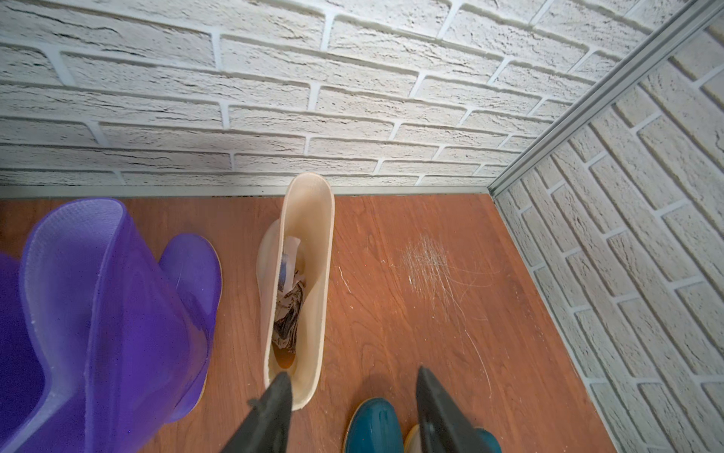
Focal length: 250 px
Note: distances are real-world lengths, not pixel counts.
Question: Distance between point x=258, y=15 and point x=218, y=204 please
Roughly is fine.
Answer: 12 inches

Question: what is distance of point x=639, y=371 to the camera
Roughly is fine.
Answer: 20 inches

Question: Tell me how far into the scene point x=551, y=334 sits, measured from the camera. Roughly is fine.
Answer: 23 inches

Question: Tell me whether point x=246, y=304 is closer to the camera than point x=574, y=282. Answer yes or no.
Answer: yes

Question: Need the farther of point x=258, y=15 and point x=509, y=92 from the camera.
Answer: point x=509, y=92

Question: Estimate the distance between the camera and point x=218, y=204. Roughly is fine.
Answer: 19 inches

